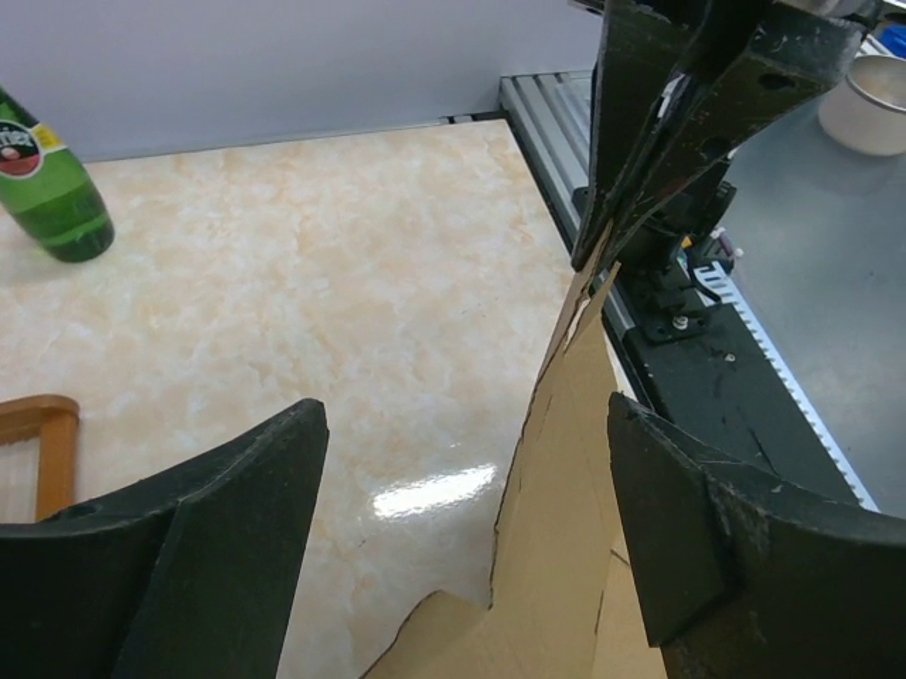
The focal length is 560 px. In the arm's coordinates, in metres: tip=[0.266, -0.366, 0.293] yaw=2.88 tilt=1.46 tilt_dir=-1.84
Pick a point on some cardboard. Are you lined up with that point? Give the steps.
Cardboard: pixel (561, 618)
Spot straight below the gripper: (454, 592)
Gap right in the picture ≈ 0.072 m
Gap up in the picture ≈ -0.016 m
Picture right, in the arm's axes = (cos(yaw), sin(yaw)) = (cos(2.88), sin(2.88)) = (-0.966, 0.259)
Picture up, in the arm's axes = (-sin(yaw), cos(yaw)) = (-0.259, -0.966)
Move = gap right · picture right + gap up · picture up = 0.072 · (-0.966, 0.259) + (-0.016) · (-0.259, -0.966) = (-0.065, 0.034) m
New position = tip + move = (0.266, -0.366) + (-0.065, 0.034) = (0.201, -0.332) m
Distance to move = √((-0.065)² + 0.034²) = 0.073 m
Lined up (within 0.02 m)? 0.073 ≥ 0.02, so no
